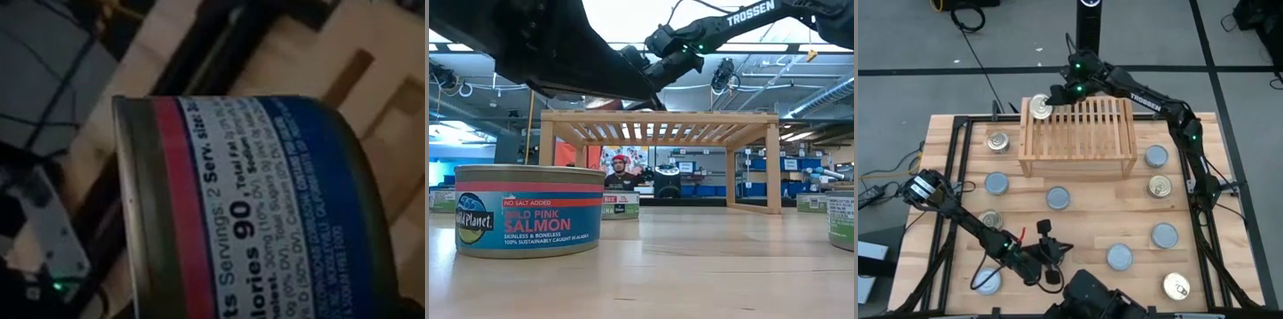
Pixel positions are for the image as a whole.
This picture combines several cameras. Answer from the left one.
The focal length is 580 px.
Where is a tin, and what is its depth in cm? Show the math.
Position in the image: (250, 288)
Opposite edges: (133, 296), (390, 254)
Size in the image = √((390 − 133)² + (296 − 254)²) = 260 px
Physical size ≈ 4.3 cm
Distance from the camera = focal length × physical size / size in the image = 580 × 4.3 / 260 = 9.6 cm
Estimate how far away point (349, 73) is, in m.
0.20
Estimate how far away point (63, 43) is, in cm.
265.9
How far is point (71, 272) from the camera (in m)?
0.55
